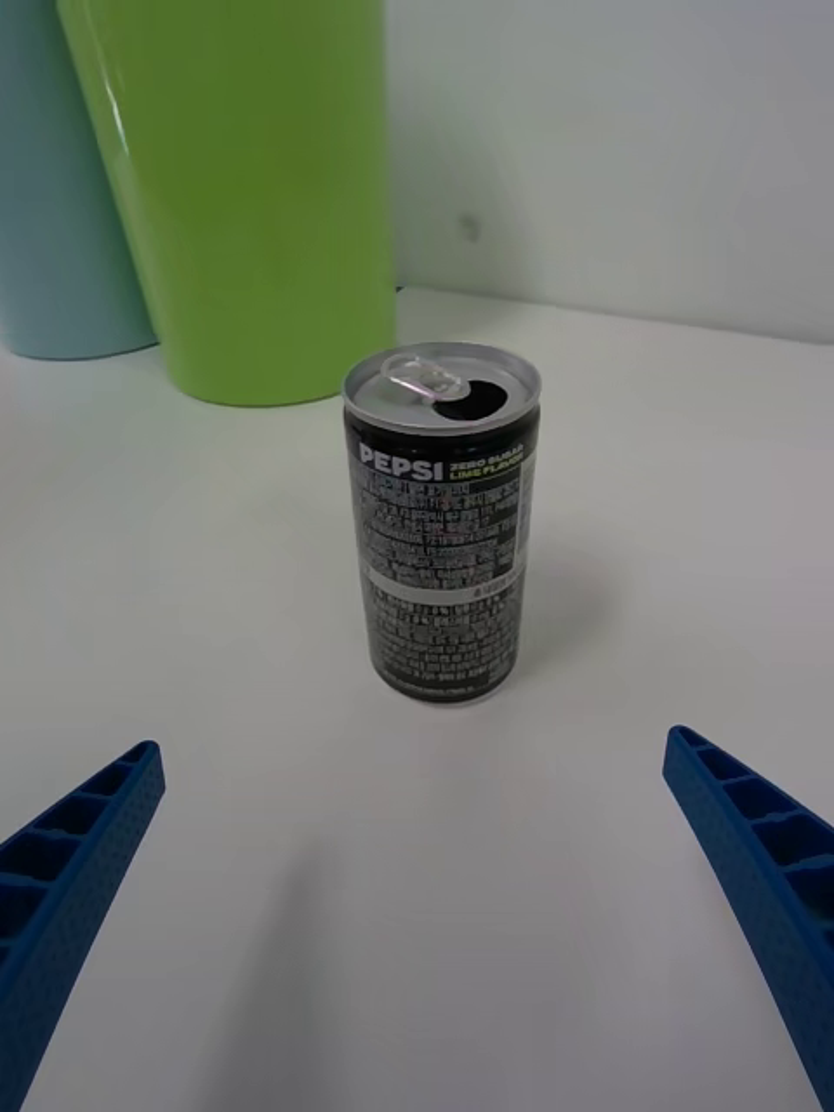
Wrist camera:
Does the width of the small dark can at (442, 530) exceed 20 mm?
yes
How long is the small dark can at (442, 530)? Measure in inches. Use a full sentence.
From one end to the other, the small dark can at (442, 530) is roughly 4.3 in.
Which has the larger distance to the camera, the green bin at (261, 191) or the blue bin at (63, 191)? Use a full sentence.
Between the blue bin at (63, 191) and the green bin at (261, 191), the one that lies farther from the camera is the blue bin.
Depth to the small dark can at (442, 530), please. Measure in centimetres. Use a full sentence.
Measured from the camera, the small dark can at (442, 530) is 17.7 cm away.
